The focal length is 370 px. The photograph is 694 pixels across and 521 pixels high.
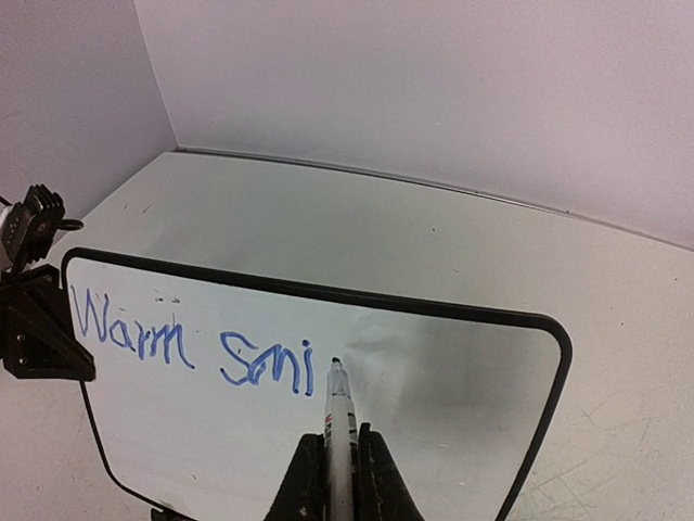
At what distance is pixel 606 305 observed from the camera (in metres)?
0.365

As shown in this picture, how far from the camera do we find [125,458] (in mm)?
230

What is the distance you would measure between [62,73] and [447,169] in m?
0.722

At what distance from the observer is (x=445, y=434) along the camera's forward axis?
16.3cm

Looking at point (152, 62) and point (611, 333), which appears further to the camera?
point (152, 62)

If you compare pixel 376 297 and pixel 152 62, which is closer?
pixel 376 297

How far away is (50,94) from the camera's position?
0.494 metres

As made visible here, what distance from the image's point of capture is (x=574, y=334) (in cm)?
34.5

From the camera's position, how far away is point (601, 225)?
46.0 centimetres

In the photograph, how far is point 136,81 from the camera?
66.2 cm

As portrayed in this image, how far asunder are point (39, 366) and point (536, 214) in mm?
599

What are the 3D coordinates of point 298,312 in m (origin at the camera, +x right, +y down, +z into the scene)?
(-0.018, 0.022, 0.169)

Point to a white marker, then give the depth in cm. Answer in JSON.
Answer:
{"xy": [338, 418], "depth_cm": 9.9}

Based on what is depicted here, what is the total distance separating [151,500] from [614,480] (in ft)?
1.313

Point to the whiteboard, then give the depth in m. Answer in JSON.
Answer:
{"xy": [455, 402], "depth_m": 0.160}

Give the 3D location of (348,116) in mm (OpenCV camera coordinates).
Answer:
(16, -245, 590)

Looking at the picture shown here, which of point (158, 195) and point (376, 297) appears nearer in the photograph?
point (376, 297)

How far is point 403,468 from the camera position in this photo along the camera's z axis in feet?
0.561

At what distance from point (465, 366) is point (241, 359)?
109mm
